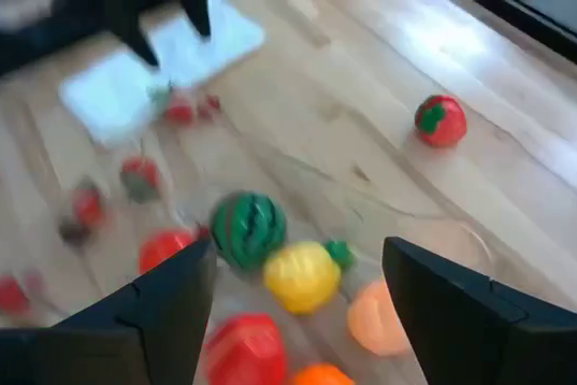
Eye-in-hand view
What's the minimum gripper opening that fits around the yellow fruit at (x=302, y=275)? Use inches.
2.0 in.
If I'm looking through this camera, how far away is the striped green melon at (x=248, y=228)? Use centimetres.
26.2 cm.
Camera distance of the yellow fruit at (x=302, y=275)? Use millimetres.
252 mm.
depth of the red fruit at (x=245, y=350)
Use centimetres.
22.4 cm.
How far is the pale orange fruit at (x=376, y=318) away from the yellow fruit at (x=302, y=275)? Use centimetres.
5.8 cm.
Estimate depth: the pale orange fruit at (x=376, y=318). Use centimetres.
23.7 cm.
